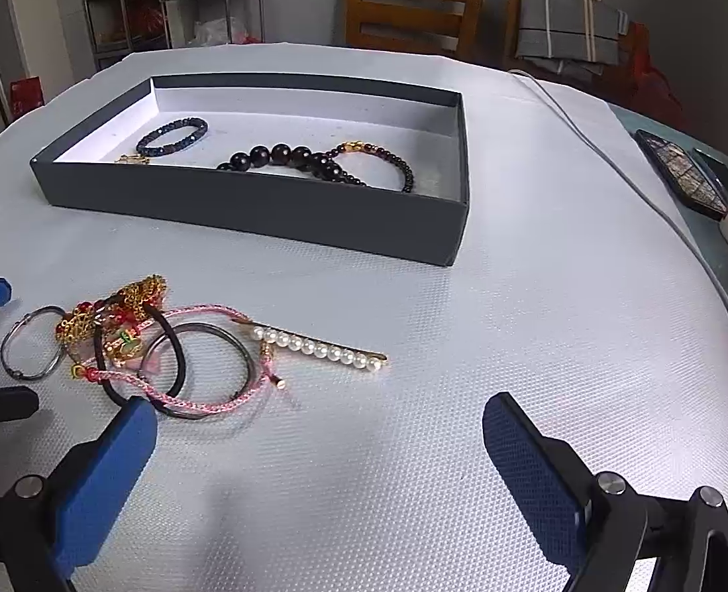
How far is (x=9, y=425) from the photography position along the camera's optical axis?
126 millimetres

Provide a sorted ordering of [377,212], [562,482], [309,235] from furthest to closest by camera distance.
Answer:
[309,235]
[377,212]
[562,482]

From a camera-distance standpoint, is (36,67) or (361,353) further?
(36,67)

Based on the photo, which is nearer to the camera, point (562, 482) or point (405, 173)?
point (562, 482)

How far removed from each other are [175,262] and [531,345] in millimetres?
188

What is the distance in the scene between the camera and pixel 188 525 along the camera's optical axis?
11.7 centimetres

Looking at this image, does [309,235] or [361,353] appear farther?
[309,235]

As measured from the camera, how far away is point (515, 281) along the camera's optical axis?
0.690 feet

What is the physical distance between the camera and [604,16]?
2.482ft

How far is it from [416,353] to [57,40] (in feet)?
8.706

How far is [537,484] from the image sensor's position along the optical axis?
0.080 meters

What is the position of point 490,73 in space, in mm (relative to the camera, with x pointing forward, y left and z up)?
(481, -182, 301)

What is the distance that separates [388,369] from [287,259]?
0.081 meters

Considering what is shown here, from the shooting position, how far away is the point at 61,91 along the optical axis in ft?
5.524

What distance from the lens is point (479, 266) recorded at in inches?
8.51

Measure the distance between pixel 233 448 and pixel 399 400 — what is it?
0.068 metres

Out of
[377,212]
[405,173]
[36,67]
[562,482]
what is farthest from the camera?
[36,67]

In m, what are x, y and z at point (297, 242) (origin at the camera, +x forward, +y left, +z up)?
(0.219, 0.036, 0.029)

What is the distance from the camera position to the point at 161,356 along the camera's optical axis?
16.2 cm

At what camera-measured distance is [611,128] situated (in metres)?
0.398

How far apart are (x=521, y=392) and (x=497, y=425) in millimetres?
68

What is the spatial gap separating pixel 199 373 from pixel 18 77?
8.443ft

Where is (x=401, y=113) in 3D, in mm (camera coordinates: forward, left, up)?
(314, -34, 151)
